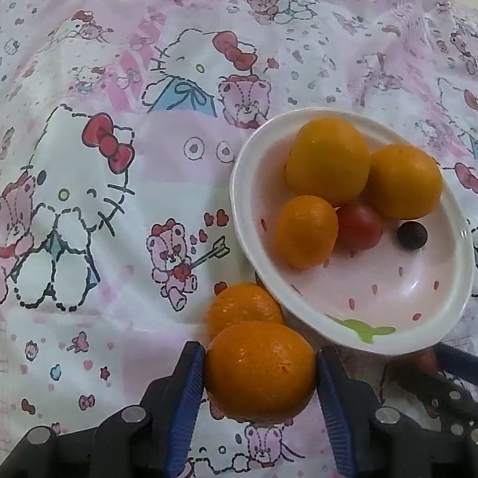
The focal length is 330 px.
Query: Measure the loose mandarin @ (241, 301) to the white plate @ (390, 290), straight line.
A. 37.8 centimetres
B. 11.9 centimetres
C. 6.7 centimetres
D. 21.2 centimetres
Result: B.
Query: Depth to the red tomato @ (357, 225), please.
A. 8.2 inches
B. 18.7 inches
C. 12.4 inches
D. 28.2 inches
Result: A.
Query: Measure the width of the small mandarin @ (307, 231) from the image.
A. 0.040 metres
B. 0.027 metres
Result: A.
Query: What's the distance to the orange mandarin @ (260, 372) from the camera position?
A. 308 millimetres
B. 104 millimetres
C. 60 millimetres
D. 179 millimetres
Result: B.
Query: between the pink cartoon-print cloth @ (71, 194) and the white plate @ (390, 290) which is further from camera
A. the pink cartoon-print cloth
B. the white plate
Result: B.
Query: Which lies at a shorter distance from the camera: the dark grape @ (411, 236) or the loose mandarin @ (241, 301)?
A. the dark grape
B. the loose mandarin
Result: B.
